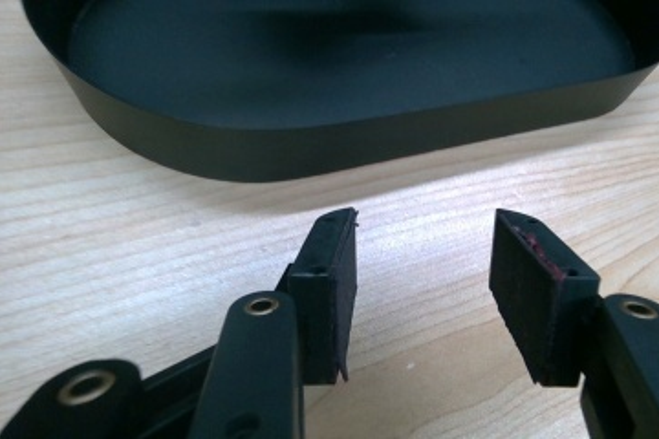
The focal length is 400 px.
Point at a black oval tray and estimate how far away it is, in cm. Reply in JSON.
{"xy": [365, 138], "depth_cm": 14.2}
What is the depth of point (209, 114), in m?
0.156
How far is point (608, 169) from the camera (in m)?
0.186
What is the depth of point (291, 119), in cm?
16.3
